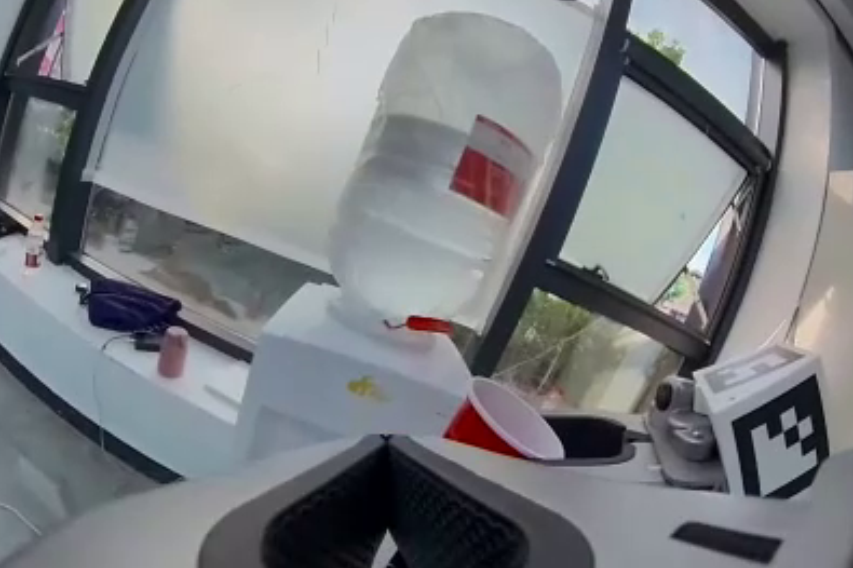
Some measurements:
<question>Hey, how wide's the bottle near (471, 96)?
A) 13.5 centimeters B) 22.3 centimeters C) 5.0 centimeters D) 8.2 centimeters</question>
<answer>B</answer>
